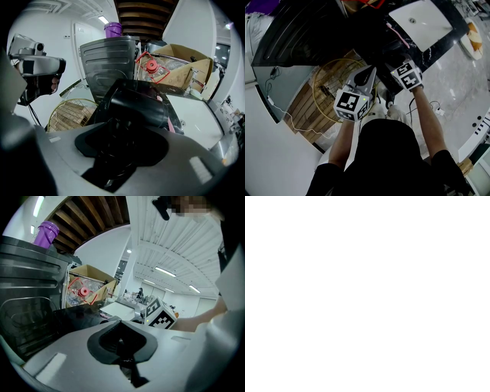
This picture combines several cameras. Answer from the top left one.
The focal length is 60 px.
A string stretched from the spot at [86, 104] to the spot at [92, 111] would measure 24 cm.
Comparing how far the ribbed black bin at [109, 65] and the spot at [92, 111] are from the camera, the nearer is the ribbed black bin at [109, 65].
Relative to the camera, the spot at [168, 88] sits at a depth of 31 cm.
